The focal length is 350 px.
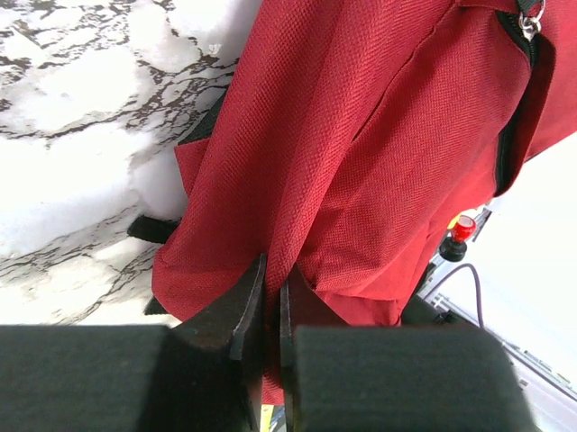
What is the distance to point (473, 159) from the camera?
0.590ft

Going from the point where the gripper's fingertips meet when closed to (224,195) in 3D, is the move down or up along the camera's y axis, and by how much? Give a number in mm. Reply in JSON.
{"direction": "up", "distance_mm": 28}

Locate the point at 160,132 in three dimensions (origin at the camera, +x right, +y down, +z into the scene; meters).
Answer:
(-0.047, -0.031, 0.125)

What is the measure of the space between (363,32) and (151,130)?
0.251 feet

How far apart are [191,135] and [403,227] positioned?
0.106 meters

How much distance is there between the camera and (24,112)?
0.094 m

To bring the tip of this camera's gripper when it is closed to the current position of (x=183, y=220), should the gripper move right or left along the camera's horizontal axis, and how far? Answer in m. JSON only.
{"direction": "left", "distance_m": 0.036}

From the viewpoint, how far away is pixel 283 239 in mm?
116

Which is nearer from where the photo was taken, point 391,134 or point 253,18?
point 253,18

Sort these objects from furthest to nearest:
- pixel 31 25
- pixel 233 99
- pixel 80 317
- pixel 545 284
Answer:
1. pixel 545 284
2. pixel 80 317
3. pixel 233 99
4. pixel 31 25

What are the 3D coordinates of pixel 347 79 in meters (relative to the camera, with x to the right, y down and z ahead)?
(0.017, -0.042, 0.105)

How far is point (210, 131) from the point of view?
0.450 feet

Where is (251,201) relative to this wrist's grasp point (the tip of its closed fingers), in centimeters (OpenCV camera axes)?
(-0.9, -2.6, -1.1)

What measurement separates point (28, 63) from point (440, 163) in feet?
0.514

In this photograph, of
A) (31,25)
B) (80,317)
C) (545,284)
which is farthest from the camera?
(545,284)

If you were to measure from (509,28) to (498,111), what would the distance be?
3.5 cm

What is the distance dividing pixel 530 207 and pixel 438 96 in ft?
2.141

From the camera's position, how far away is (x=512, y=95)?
168 millimetres

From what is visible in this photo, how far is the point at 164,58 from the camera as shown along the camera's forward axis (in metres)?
0.112

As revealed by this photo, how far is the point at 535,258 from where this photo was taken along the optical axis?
2.316ft

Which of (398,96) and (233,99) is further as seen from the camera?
(398,96)

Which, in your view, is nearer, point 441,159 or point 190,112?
point 190,112

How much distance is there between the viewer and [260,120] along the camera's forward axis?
12.4 centimetres

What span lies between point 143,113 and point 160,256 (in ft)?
0.196

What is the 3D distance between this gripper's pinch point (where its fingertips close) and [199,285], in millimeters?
34

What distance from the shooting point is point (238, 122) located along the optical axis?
0.123m

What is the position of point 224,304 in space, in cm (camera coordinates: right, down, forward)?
(-1.8, 2.2, 9.2)
